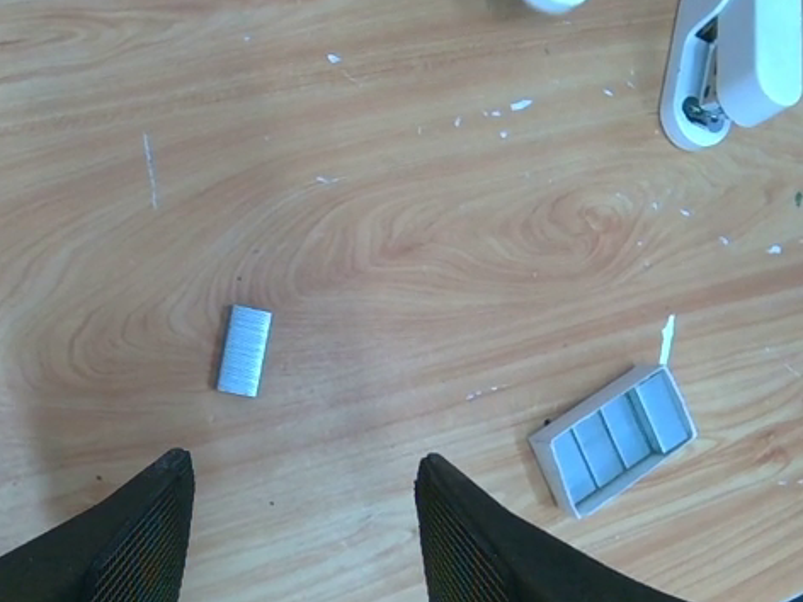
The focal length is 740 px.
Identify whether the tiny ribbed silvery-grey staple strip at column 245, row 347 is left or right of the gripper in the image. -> left
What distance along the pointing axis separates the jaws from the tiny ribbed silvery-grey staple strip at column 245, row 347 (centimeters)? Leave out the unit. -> 6.5
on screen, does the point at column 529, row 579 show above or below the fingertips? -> below
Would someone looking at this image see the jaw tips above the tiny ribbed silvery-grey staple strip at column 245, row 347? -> no
